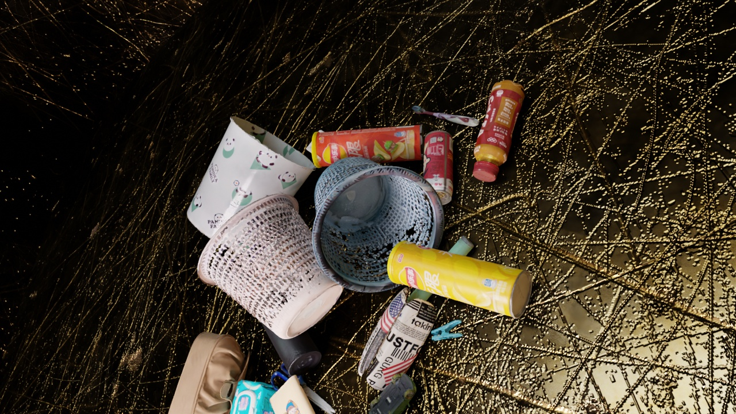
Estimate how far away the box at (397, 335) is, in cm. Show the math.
Edges: (420, 299), (370, 385)
Actual size ≈ 16.2 cm
Size in the image = √((420 − 370)² + (385 − 299)²) = 99 px
Focal length ≈ 530 px
Depth = focal length × actual size / size in the image = 530 × 16.2 / 99 = 86.7 cm
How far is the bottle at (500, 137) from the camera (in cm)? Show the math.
Edges: (511, 81), (482, 181)
Actual size ≈ 17.9 cm
Size in the image = √((511 − 482)² + (181 − 81)²) = 104 px
Depth = focal length × actual size / size in the image = 530 × 17.9 / 104 = 91.2 cm
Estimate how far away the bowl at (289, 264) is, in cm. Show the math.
Edges: (283, 236), (283, 287)
Actual size ≈ 11.2 cm
Size in the image = 287 − 236 = 51 px
Depth = focal length × actual size / size in the image = 530 × 11.2 / 51 = 116.4 cm
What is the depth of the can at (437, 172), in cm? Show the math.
Edges: (441, 130), (441, 204)
Actual size ≈ 13.4 cm
Size in the image = 204 − 130 = 74 px
Depth = focal length × actual size / size in the image = 530 × 13.4 / 74 = 96.0 cm
